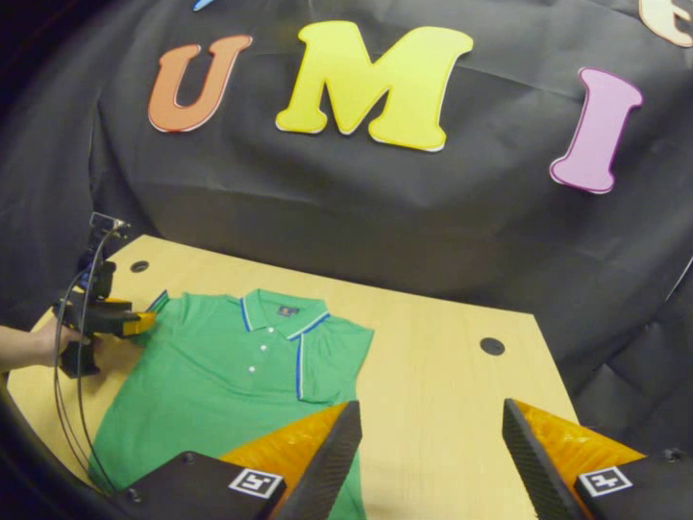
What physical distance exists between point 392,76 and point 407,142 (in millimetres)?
159

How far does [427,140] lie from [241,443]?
2.099 ft

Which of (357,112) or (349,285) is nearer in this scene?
(357,112)

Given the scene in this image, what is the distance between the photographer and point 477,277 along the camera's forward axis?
0.634m

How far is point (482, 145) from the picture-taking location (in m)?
0.498

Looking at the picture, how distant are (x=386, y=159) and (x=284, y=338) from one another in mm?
422

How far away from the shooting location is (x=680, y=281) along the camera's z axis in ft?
1.381

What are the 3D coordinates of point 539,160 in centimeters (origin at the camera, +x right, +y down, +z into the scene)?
(35.0, -22.3, 47.0)

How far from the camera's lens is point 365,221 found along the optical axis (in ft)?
2.093

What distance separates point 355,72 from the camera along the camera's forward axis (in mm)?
501

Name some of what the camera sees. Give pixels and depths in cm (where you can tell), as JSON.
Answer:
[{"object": "cable", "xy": [61, 406]}, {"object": "shirt", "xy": [216, 390], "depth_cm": 40.7}]

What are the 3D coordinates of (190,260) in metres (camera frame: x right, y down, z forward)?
(-0.419, -0.005, 0.739)

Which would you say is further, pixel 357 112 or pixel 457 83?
pixel 357 112

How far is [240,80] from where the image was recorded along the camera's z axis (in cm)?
55.4

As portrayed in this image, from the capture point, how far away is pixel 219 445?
12.65 inches

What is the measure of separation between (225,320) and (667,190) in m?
0.988

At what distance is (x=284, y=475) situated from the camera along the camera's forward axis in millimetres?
78
